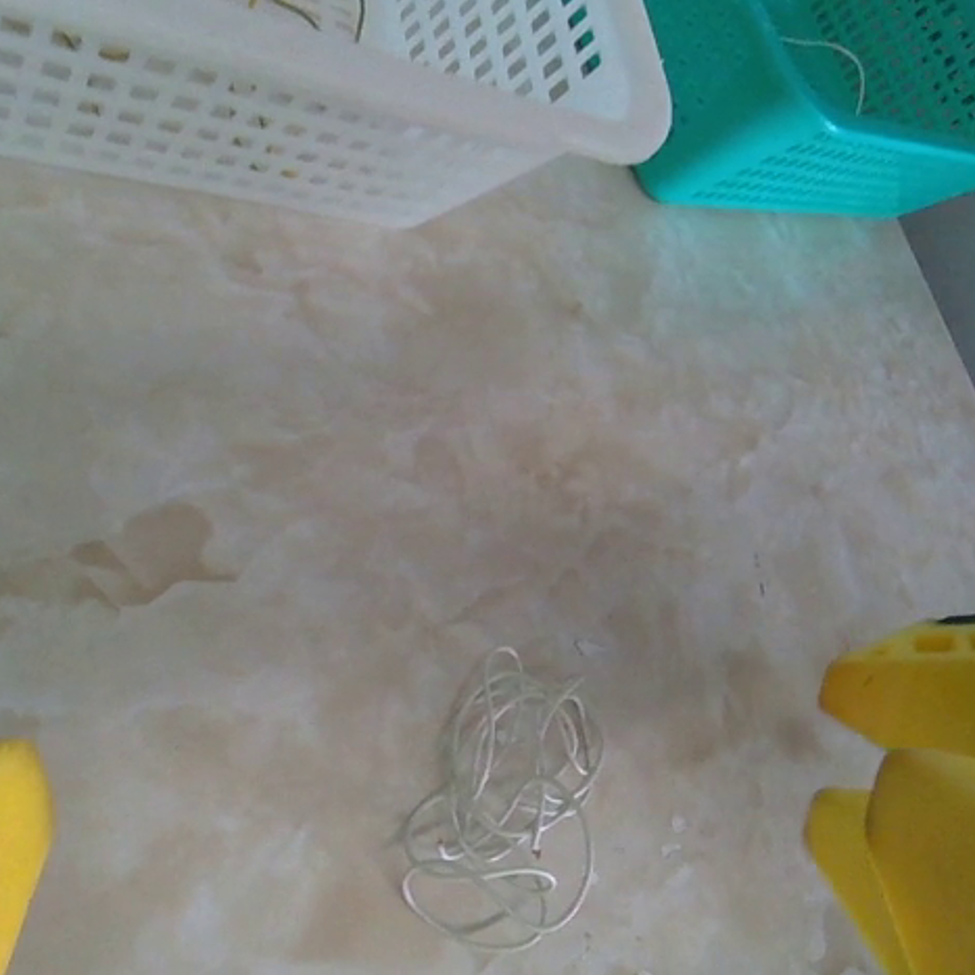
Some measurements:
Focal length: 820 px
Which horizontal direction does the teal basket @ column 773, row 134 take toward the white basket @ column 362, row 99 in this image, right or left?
left
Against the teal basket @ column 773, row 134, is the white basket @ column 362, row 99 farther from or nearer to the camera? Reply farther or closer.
closer
